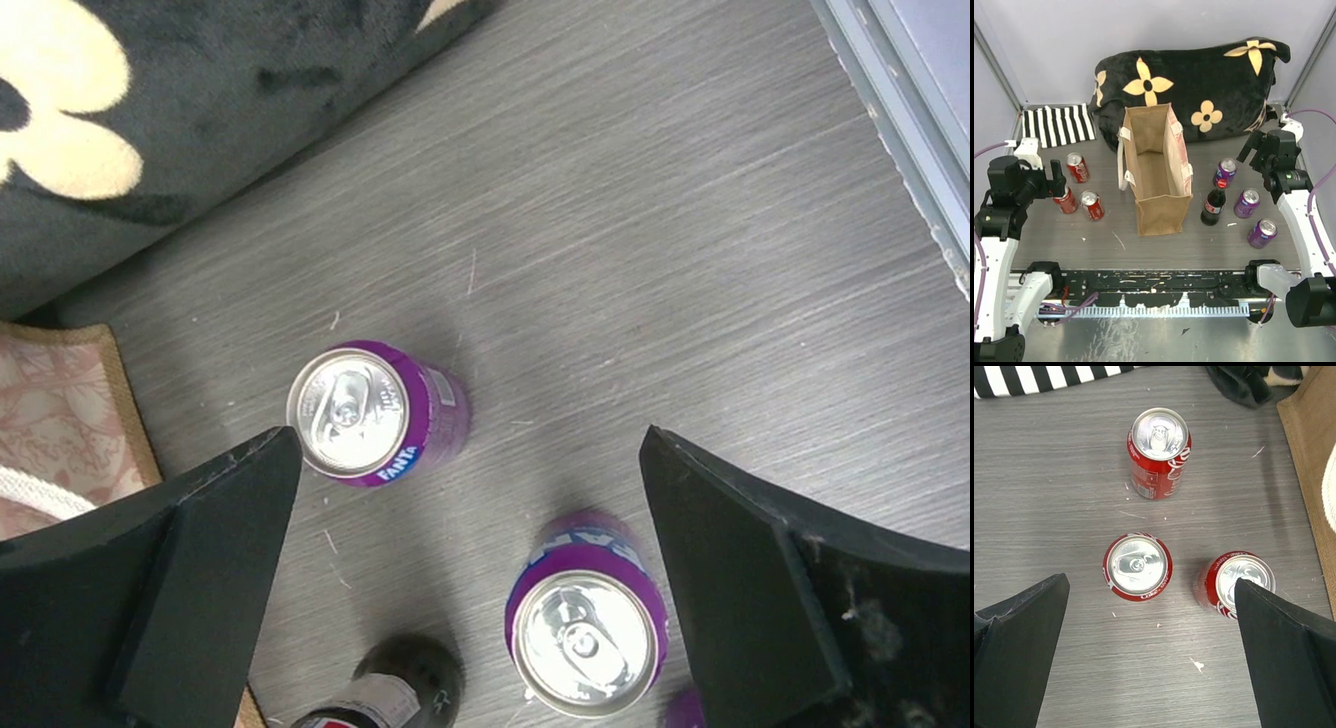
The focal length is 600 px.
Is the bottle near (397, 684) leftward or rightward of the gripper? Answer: left
